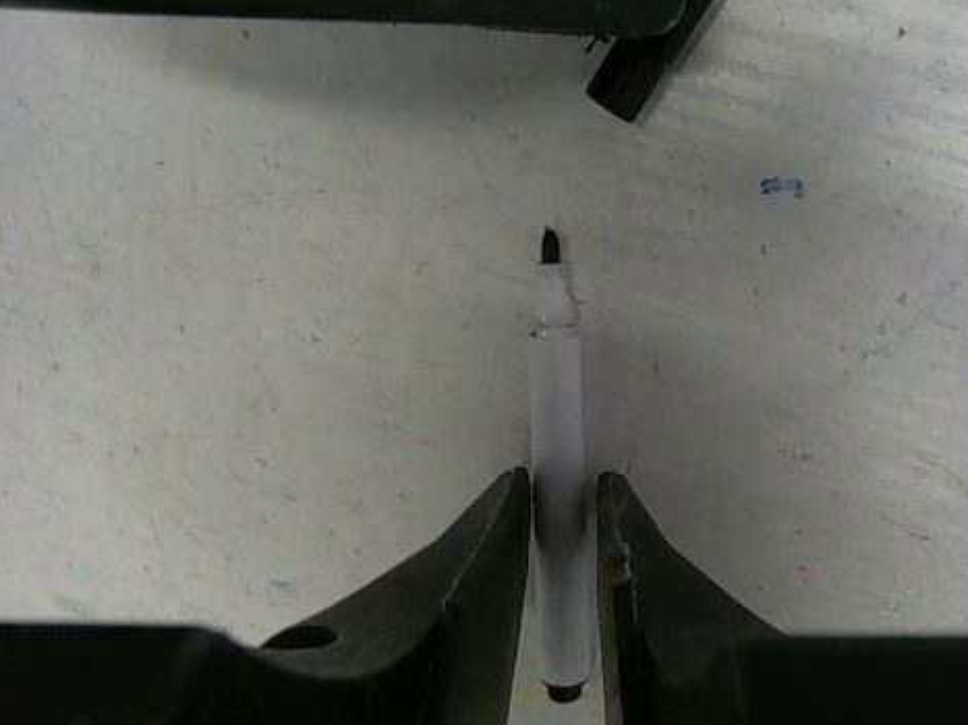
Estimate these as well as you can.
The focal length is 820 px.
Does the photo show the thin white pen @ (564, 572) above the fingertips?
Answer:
no
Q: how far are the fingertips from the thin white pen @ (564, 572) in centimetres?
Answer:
1.5 cm
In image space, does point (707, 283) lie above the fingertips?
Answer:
yes
